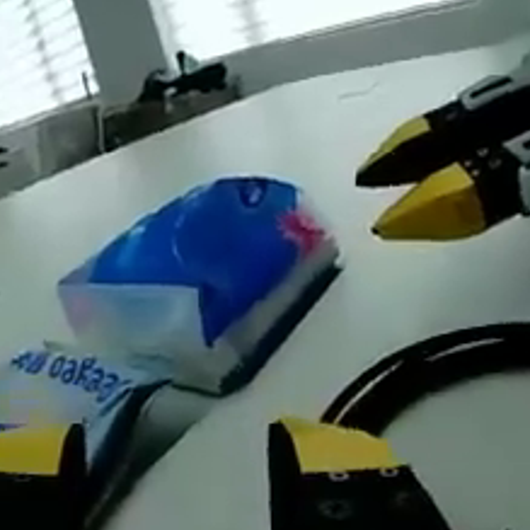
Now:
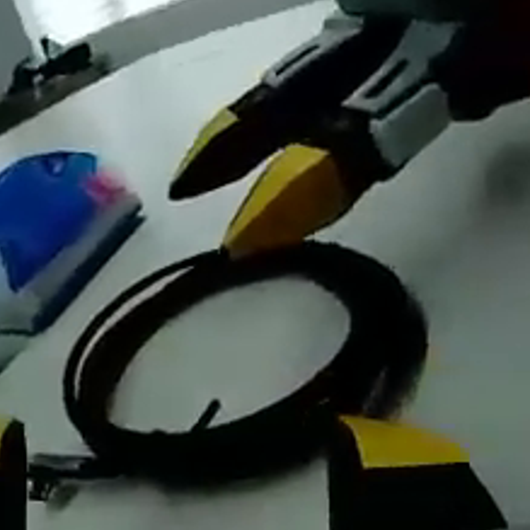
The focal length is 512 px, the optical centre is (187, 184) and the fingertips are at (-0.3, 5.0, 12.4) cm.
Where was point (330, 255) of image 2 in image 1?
out of view
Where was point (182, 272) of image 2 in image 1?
[416, 349]
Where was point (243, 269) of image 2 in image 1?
[484, 356]
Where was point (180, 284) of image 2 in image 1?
[412, 366]
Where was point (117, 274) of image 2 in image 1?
[317, 336]
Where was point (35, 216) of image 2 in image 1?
[229, 254]
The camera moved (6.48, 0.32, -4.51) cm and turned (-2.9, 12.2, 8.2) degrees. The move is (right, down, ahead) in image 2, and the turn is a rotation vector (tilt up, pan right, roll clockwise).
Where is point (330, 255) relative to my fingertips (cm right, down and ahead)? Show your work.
In image 1: out of view, so can't triangulate
Estimated depth ≈ 21.3 cm
Right of the camera ≈ 6.1 cm
Down from the camera ≈ 3.1 cm
From the fingertips = (right, down, depth) - fingertips = (6.1, 3.1, 21.3) - (-0.3, 5.0, 12.4) = (6.4, -1.9, 8.9) cm
Would the fingertips close on that exact spot? no
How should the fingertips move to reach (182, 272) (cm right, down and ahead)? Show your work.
In image 1: (416, 349)
Lens distortion: too large to triangulate
Estimated depth ≈ 25.9 cm
Right of the camera = (x - centre x) × depth / focal length = (182 - 187) × 25.9 / 512 = -0.3 cm
Down from the camera = (y - centre y) × depth / focal length = (272 - 184) × 25.9 / 512 = 4.5 cm
From the fingertips = (right, down, depth) - fingertips = (-0.3, 4.5, 25.9) - (-0.3, 5.0, 12.4) = (0.0, -0.5, 13.5) cm
Would the fingertips close on that exact spot? no
